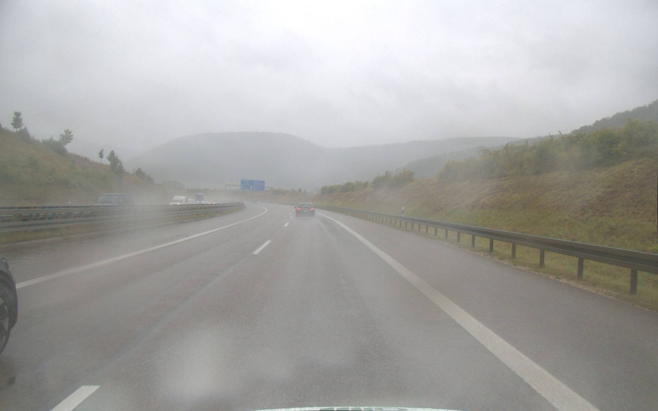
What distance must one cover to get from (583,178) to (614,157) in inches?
63.3

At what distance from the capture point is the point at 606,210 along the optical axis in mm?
20220

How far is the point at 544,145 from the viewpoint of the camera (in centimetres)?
3320

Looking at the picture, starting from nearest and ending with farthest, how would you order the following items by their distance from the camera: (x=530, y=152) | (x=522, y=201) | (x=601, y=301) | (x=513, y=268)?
(x=601, y=301), (x=513, y=268), (x=522, y=201), (x=530, y=152)

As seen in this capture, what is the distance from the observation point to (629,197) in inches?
783

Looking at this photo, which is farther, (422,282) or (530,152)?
(530,152)

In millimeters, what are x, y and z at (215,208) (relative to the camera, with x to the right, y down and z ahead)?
(-13809, 664, 63947)

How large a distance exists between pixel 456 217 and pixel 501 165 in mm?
7628

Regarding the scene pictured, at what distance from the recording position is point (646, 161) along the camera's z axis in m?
22.7

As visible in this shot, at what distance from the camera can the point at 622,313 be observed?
7.72 m

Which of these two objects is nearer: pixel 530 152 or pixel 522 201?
pixel 522 201

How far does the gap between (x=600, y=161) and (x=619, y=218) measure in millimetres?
8987

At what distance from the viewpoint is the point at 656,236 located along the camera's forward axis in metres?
15.5

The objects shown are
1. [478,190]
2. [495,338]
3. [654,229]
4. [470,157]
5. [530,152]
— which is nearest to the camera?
[495,338]

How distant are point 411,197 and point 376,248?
148 ft

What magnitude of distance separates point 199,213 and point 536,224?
117ft

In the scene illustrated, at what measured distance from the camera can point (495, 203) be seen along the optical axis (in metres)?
33.1

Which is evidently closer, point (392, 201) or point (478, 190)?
point (478, 190)

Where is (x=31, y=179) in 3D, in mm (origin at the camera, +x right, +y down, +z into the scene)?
(-40242, -2894, 73509)

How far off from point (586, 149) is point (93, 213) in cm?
2620

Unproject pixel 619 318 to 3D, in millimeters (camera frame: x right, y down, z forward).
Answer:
(3893, 1506, 7546)

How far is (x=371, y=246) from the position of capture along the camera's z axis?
19.6 meters

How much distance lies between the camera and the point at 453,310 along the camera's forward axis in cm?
792
